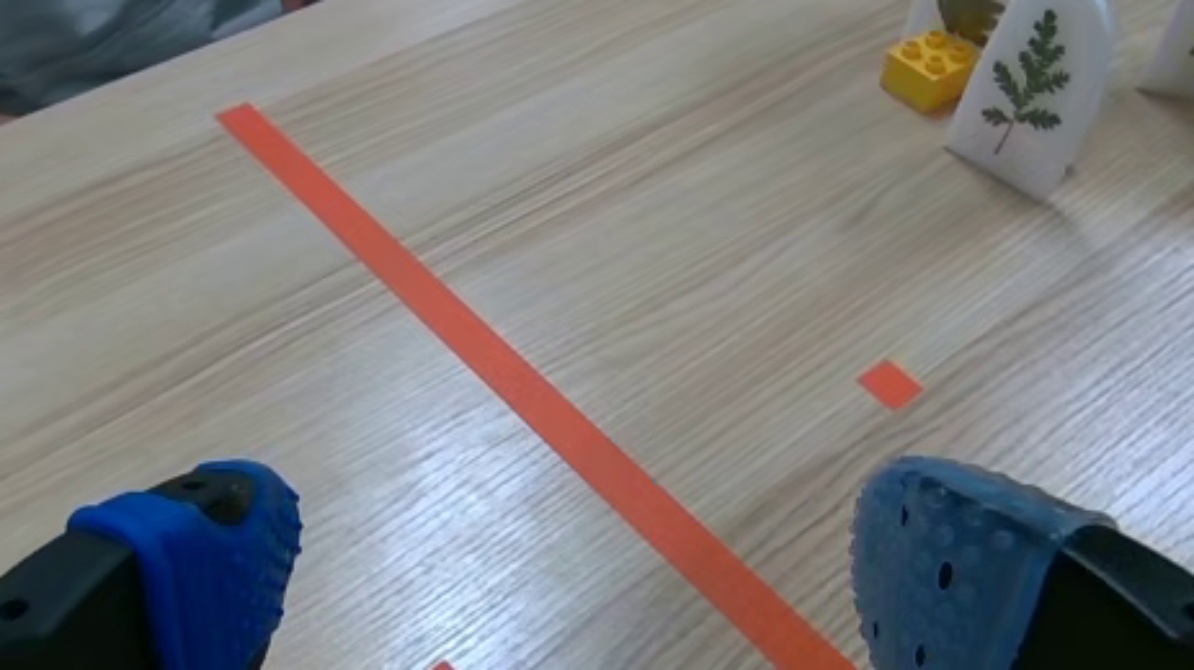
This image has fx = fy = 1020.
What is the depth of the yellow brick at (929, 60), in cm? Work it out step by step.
Real size ≈ 3.9 cm
Edges: (911, 104), (942, 33)
Size in the image = √((942 - 911)² + (104 - 33)²) = 77 px
Distance from the camera = focal length · real size / size in the image = 1020 · 3.9 / 77 = 51.7 cm
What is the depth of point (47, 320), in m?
0.43
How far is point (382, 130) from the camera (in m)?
0.51
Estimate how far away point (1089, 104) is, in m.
0.42
